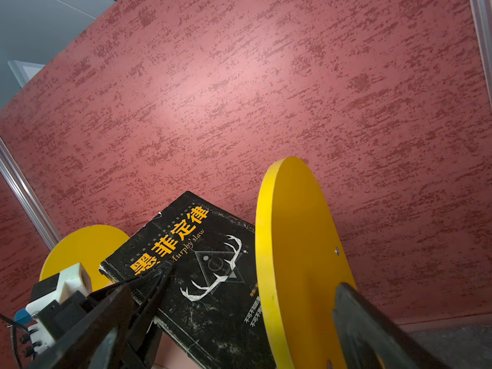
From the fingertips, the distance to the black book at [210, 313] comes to 4.7 inches.
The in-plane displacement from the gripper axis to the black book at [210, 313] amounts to 0.7 inches to the left and 4.0 inches down.
